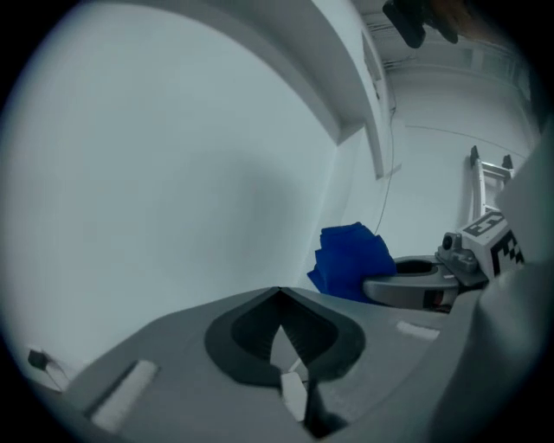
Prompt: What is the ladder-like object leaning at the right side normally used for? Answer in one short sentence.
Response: A ladder is used for climbing up to reach high places.

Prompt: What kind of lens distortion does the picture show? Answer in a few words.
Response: Strong fisheye distortion, with dark corners

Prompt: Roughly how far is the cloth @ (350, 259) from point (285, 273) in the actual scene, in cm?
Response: Around 45.6 centimetres

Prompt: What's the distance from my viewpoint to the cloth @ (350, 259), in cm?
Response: Around 13.6 centimetres

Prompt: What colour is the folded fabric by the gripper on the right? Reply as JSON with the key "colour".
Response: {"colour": "blue"}

